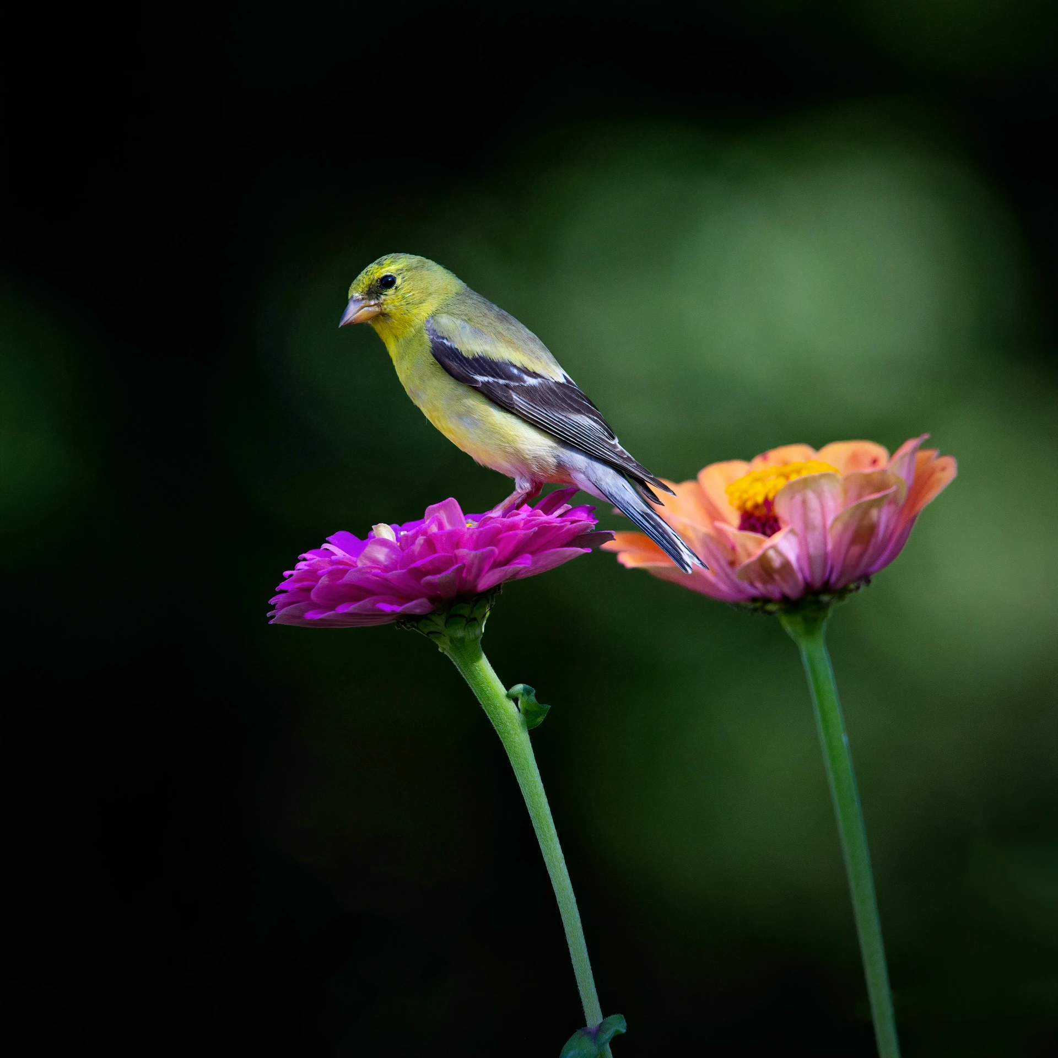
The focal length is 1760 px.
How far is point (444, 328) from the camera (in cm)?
53.7
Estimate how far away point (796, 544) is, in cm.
37.6
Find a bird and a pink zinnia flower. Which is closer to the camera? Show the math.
Bird: at (501, 394), depth: about 49.7 cm
Pink zinnia flower: at (793, 519), depth: about 37.5 cm
Compare the depths: 37.5 < 49.7
Answer: pink zinnia flower
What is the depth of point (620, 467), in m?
0.478
